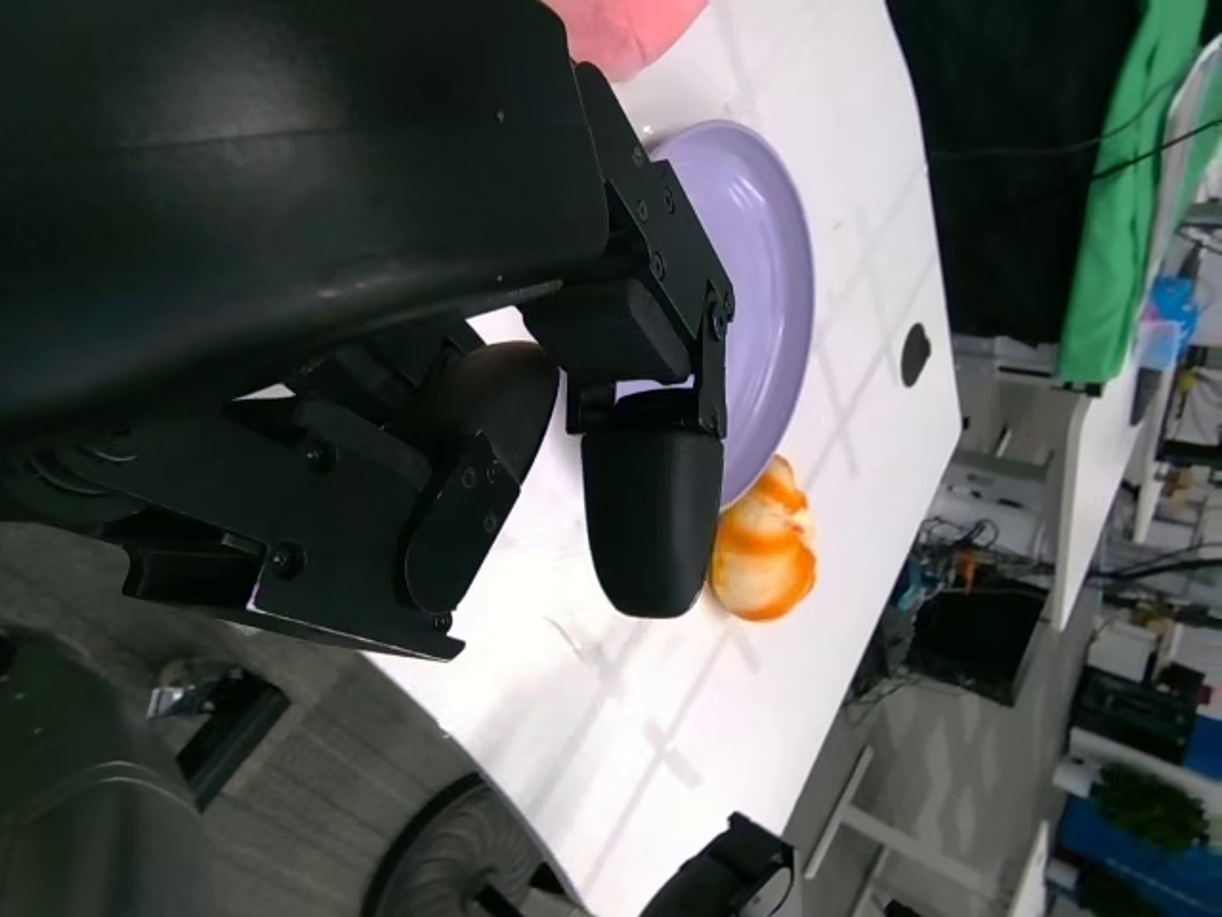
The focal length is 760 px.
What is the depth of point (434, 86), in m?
0.076
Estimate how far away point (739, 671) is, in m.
0.552
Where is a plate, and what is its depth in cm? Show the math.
Pixel: (774, 230)
Opposite edges: (716, 121), (780, 439)
Span in pixels = sqrt((780 - 716)**2 + (439 - 121)**2) = 324 px
Real span ~ 18.9 cm
Depth = focal length * real span / span in pixels = 760 * 18.9 / 324 = 44.3 cm
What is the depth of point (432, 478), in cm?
10.5
